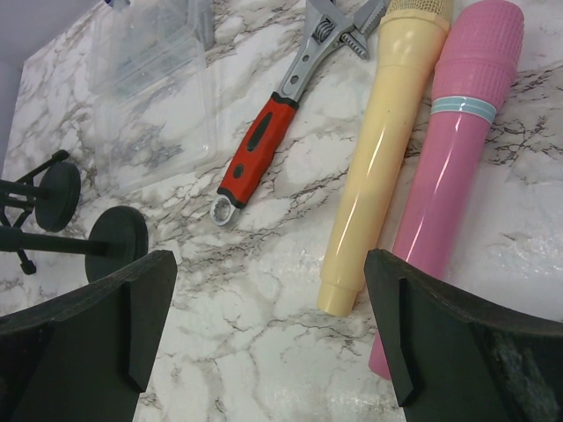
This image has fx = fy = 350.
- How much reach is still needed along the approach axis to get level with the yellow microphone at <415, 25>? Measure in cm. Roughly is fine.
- 15cm
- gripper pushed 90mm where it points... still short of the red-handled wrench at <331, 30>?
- yes
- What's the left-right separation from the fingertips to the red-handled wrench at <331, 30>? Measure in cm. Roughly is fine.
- right: 5cm
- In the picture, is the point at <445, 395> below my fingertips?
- yes
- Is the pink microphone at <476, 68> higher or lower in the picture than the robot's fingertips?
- higher
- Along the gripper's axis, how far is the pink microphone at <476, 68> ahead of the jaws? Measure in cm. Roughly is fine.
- 11cm
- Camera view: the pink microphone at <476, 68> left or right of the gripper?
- right
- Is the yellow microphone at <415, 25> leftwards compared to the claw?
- no
